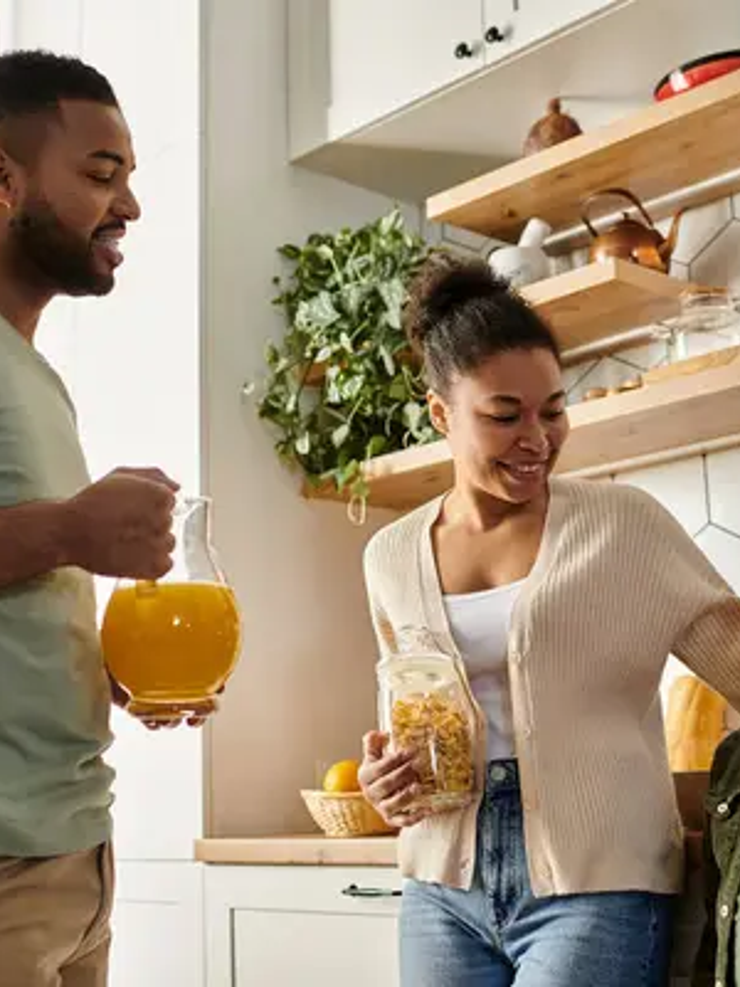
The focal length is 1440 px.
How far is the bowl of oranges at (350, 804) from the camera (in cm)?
218.4
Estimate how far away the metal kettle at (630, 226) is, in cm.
235.5
